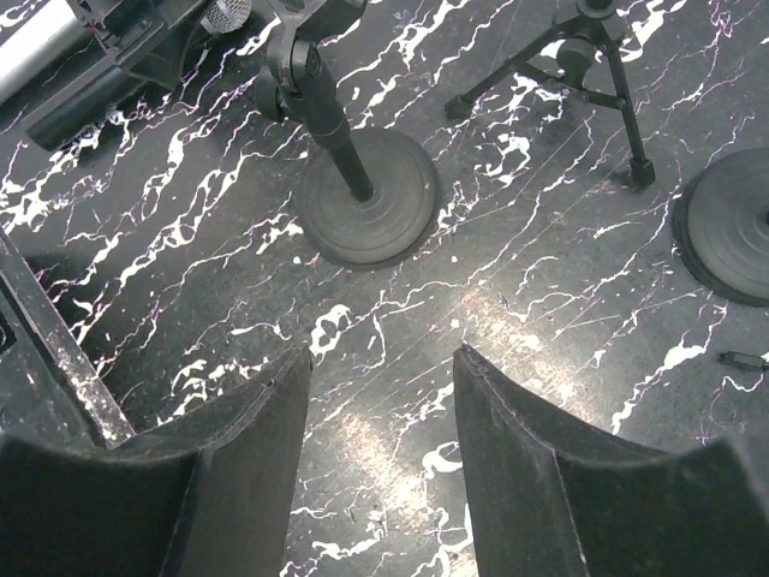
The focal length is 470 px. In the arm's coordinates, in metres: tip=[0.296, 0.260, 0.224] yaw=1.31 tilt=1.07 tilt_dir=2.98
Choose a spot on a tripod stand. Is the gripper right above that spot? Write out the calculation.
Tripod stand: pixel (591, 27)
Spot straight below the gripper: (433, 374)
Gap right in the image ~ 0.104 m
Gap up in the image ~ 0.194 m
Image right, in the arm's axes = (cos(yaw), sin(yaw)) = (cos(1.31), sin(1.31)) = (0.258, 0.966)
Image up, in the arm's axes = (-sin(yaw), cos(yaw)) = (-0.966, 0.258)
Move = gap right * image right + gap up * image up = 0.104 * (0.258, 0.966) + 0.194 * (-0.966, 0.258) = (-0.161, 0.151) m
New position = tip + move = (0.296, 0.260) + (-0.161, 0.151) = (0.135, 0.411) m
Distance to move = sqrt((-0.161)**2 + 0.151**2) = 0.221 m
Lined up (within 0.02 m)? 0.221 >= 0.02, so no
